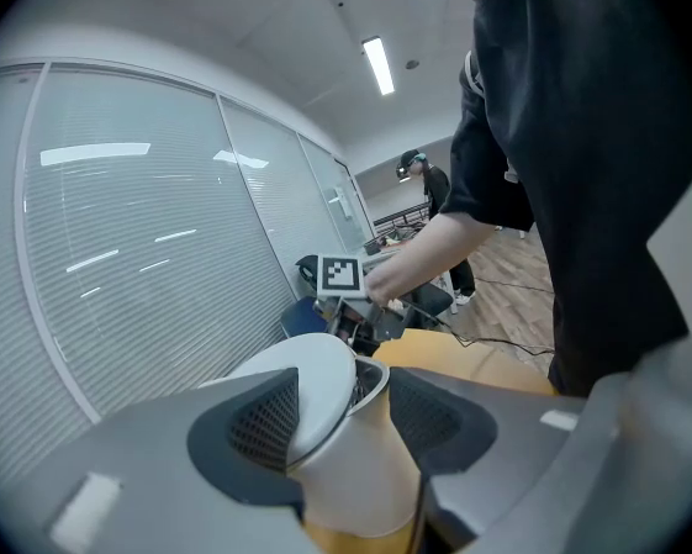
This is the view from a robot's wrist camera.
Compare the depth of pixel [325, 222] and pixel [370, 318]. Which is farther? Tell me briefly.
Pixel [325, 222] is deeper.

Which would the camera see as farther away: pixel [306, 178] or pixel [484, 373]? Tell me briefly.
Pixel [306, 178], it's more distant.

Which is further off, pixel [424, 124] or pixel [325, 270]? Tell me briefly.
It's pixel [424, 124].

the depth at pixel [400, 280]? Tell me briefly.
That's 296 millimetres.

